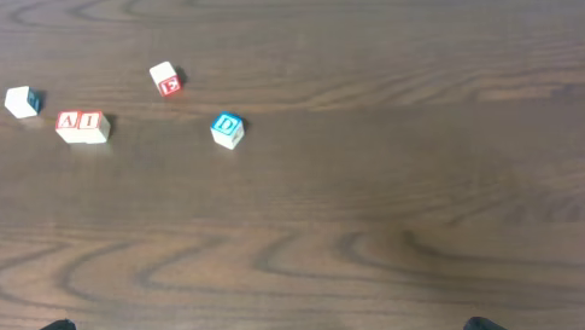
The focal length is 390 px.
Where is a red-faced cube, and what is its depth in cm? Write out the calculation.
Pixel: (164, 75)
Edge pixels: (158, 64), (172, 92)
Apparent size = √((172 − 158)² + (92 − 64)²) = 31 px
Real size ≈ 4.2 cm
Distance from the camera = focal length × real size ÷ apparent size = 390 × 4.2 ÷ 31 = 52.8 cm
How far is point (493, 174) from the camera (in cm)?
46.9
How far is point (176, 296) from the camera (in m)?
0.438
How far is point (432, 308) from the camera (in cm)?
41.0
